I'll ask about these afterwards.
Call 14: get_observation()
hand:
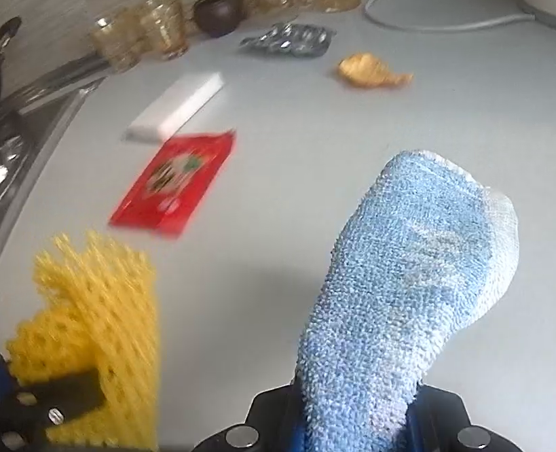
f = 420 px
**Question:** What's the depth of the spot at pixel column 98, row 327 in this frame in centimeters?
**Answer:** 14.2 cm

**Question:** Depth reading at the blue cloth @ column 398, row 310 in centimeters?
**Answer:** 10.8 cm

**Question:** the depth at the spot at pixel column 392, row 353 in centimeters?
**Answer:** 9.9 cm

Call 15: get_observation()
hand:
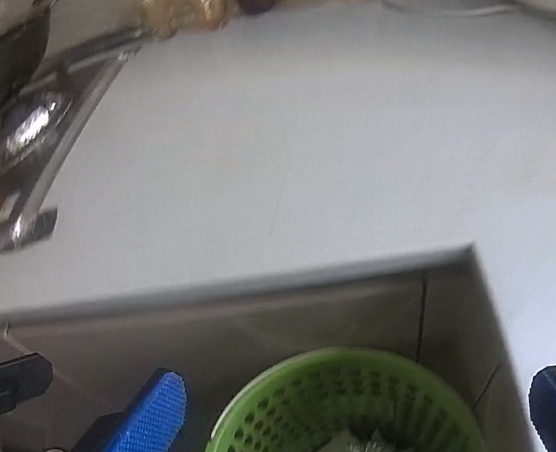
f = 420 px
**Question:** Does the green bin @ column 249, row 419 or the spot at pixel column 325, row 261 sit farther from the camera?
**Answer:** the green bin @ column 249, row 419

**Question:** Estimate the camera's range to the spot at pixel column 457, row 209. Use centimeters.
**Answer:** 28.6 cm

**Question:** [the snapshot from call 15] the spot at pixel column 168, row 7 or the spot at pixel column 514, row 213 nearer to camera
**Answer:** the spot at pixel column 514, row 213

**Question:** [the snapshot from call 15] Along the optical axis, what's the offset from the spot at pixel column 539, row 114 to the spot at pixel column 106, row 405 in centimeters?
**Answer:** 22.1 cm

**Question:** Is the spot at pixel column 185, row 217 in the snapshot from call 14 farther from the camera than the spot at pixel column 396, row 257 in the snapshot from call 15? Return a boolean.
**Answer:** true

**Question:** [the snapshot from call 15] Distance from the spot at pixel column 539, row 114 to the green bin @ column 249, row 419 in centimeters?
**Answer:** 43.0 cm

